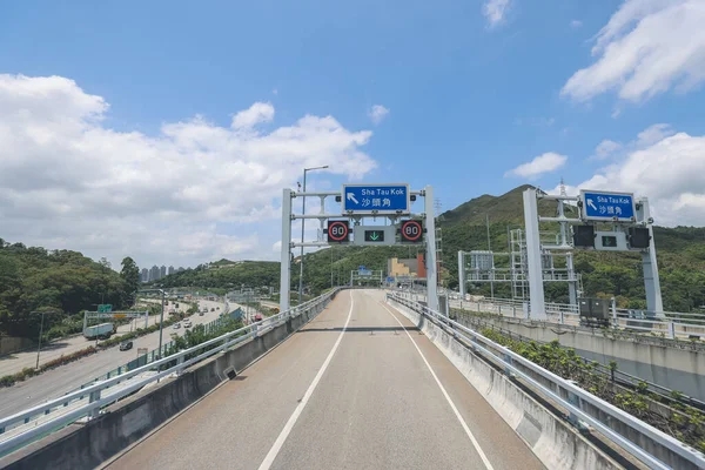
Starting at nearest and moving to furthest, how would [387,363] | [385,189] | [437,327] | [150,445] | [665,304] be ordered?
1. [150,445]
2. [387,363]
3. [437,327]
4. [385,189]
5. [665,304]

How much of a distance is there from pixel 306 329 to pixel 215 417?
16.0m

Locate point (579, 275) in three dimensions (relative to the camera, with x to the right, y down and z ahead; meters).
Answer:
(21.92, 3.91, 37.03)

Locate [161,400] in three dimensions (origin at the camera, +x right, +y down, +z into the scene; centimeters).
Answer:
(-363, 314, 731)

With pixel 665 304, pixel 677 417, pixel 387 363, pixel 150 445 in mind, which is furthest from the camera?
pixel 665 304

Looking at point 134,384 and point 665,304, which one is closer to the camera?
point 134,384

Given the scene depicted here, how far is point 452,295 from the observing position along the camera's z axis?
50938mm

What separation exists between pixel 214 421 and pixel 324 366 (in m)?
5.47

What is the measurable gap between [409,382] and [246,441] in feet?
17.1

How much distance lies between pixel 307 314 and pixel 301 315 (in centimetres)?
319

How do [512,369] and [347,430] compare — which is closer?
[347,430]

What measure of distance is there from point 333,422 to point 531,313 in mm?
23949

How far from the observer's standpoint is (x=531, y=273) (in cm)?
2786

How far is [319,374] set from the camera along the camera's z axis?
1109cm

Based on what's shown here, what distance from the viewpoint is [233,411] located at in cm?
770

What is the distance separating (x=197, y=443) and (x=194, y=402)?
2.53 m

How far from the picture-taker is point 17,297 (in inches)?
2901

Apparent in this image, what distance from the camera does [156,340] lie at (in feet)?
252

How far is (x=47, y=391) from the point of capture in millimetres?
40906

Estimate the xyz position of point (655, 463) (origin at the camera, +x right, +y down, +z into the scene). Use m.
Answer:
(2.95, 2.23, 3.74)

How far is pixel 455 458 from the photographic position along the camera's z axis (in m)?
5.59

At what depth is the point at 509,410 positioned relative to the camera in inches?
290

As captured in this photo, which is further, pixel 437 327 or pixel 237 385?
pixel 437 327
